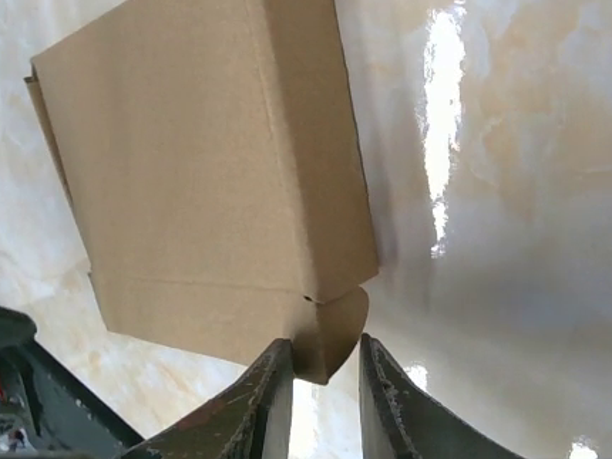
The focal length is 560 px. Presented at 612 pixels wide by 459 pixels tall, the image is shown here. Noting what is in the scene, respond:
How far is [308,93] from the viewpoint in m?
0.134

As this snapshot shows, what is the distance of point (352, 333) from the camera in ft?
0.477

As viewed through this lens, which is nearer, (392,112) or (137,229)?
(392,112)

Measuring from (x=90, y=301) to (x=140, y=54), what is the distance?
19.6 centimetres

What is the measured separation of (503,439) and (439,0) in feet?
0.357

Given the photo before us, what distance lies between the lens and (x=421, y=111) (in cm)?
13.3

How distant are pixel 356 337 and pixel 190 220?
58mm

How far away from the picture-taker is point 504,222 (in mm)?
125

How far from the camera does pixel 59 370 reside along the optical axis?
1.317 ft

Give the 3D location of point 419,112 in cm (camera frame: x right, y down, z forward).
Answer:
(2.7, -2.8, 13.4)

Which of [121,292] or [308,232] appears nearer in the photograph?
[308,232]

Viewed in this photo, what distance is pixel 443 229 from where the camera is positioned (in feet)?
0.450

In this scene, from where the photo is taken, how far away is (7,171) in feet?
1.141

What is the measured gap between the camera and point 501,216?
4.91 inches

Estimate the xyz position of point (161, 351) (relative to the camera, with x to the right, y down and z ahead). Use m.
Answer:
(-0.069, 0.059, 0.269)

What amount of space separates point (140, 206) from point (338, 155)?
0.238ft

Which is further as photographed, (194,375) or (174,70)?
(194,375)

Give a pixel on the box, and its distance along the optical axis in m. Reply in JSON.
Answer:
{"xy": [198, 157], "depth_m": 0.152}
